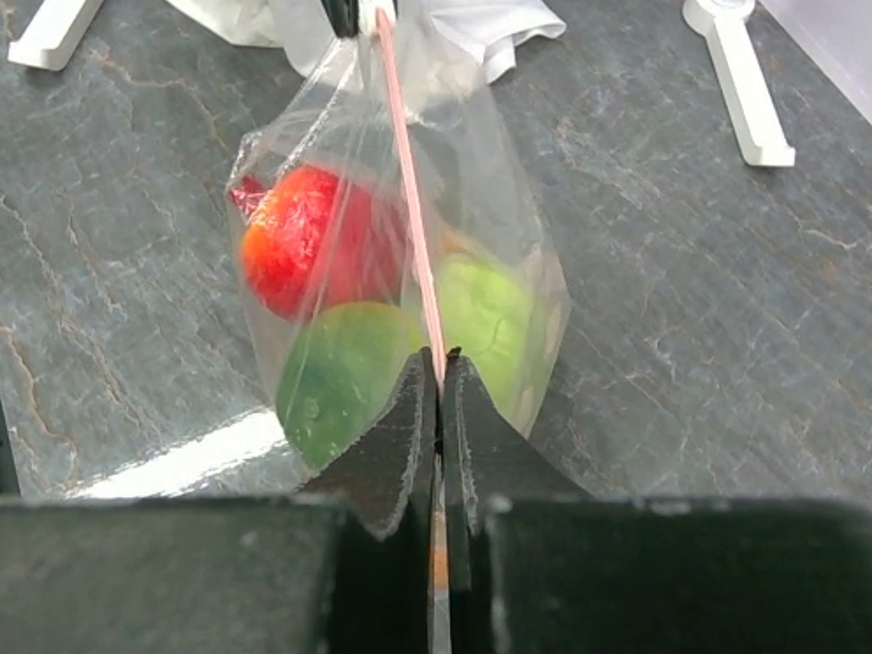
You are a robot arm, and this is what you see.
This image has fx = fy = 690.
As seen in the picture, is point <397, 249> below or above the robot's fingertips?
above
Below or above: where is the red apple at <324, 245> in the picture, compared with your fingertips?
above
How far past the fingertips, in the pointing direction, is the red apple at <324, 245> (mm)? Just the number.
124
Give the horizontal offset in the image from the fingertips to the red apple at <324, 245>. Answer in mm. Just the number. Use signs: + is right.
-52
